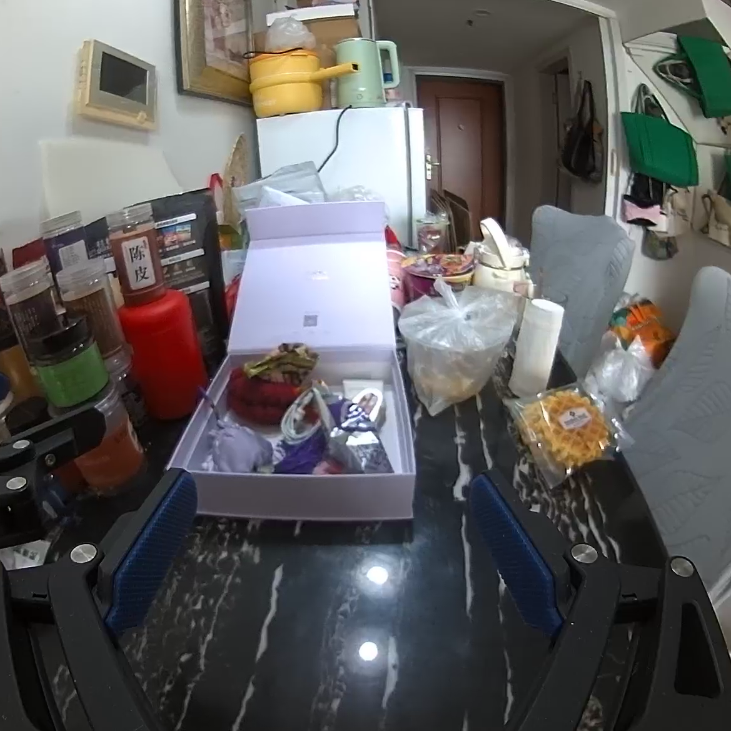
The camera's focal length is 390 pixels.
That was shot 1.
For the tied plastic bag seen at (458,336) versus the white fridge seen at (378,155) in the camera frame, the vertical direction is down.
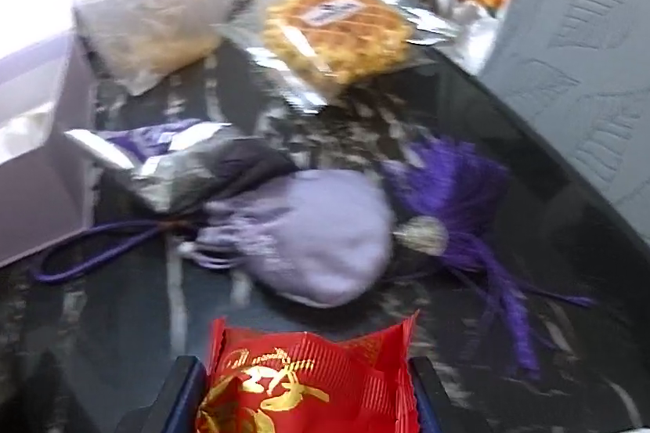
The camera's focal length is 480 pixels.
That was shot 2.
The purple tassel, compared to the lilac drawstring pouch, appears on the right side in the image.
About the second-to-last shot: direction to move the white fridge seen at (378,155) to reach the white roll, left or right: right
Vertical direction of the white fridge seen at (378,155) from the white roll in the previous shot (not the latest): up
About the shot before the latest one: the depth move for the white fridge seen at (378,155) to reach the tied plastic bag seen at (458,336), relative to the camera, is closer
